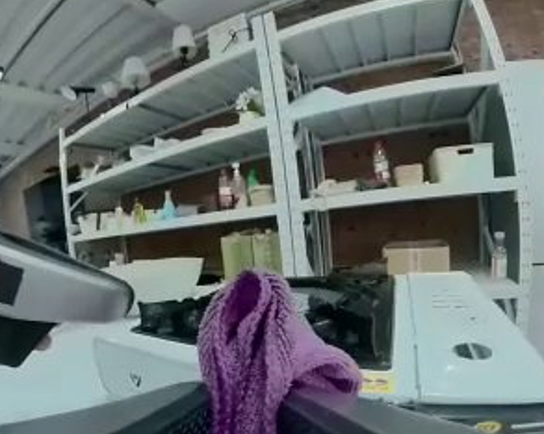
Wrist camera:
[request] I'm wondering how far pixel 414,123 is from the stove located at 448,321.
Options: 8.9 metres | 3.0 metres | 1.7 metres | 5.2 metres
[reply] 1.7 metres
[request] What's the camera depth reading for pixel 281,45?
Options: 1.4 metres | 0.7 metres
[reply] 1.4 metres
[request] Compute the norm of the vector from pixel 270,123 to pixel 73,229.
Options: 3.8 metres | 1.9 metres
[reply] 1.9 metres
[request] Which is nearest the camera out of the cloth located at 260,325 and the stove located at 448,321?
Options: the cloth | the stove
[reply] the cloth
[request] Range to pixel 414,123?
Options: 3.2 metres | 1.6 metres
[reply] 1.6 metres
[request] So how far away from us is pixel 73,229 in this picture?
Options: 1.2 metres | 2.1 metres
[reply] 2.1 metres
